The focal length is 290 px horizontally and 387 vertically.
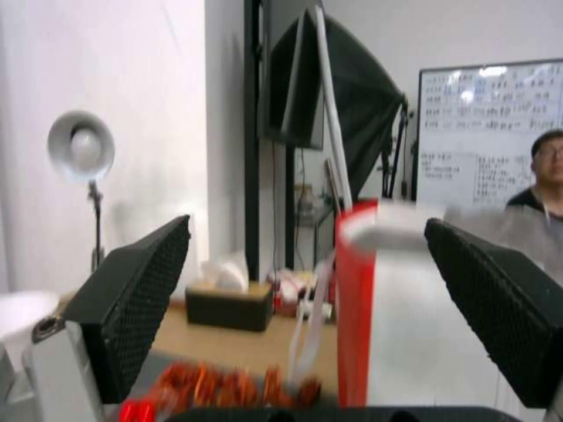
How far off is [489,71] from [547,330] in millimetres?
2532

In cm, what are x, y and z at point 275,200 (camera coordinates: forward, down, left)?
(129.4, -4.0, 2.9)

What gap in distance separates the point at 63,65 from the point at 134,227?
20.02 inches

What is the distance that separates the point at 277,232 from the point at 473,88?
5.734ft

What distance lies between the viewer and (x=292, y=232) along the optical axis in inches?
59.31

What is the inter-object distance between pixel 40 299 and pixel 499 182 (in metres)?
2.681

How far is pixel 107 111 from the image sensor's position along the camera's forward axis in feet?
3.217

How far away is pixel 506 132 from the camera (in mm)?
2026

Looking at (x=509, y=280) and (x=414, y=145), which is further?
(x=414, y=145)

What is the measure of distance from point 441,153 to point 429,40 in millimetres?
684

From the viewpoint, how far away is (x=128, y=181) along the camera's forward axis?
38.74 inches

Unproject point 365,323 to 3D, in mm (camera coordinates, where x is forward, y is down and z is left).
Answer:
(208, 62, -62)

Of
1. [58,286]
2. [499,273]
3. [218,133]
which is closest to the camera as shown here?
[499,273]

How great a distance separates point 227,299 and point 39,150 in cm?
90.7

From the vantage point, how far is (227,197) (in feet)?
3.356

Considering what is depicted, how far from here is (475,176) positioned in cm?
217.3

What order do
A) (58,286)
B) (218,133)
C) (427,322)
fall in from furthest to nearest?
(58,286), (218,133), (427,322)

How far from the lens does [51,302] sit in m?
0.696

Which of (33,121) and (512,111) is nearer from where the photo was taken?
(33,121)

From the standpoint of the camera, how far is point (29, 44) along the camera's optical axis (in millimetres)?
1048

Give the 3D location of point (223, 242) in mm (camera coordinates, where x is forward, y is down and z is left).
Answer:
(1007, 81, 205)

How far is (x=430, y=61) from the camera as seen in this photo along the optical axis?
2218 mm
